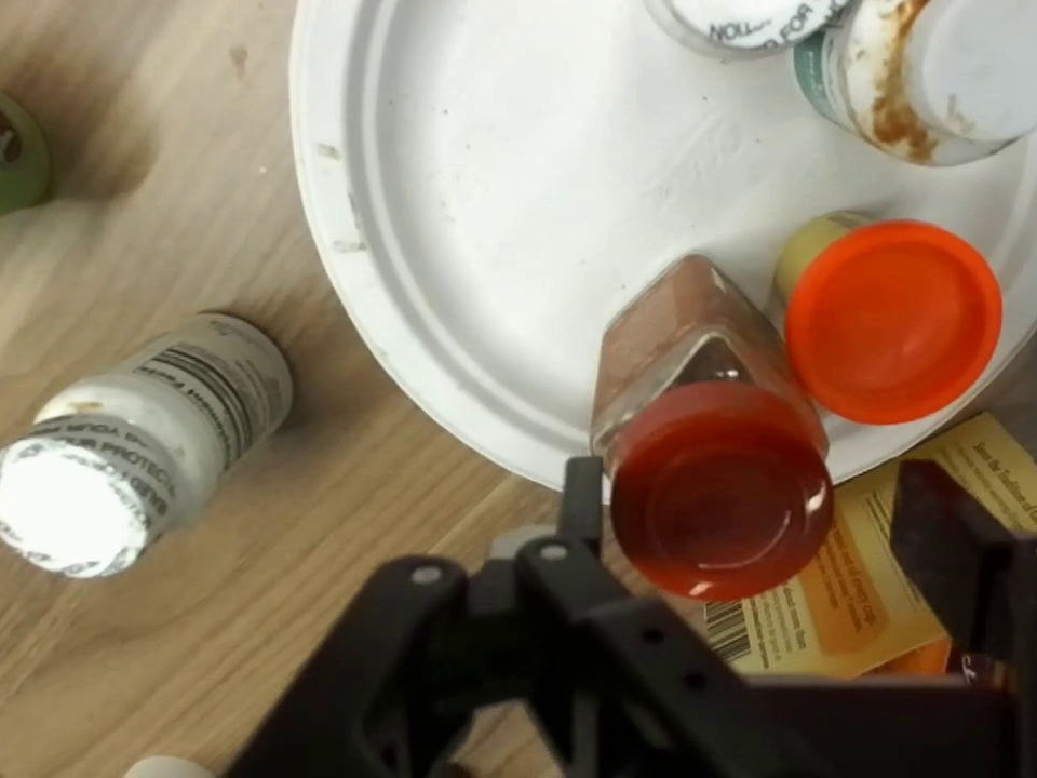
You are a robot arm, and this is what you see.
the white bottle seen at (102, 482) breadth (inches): 1.8
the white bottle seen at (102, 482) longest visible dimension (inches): 3.5
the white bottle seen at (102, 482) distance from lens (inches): 7.3
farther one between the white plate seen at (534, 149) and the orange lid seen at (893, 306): white plate
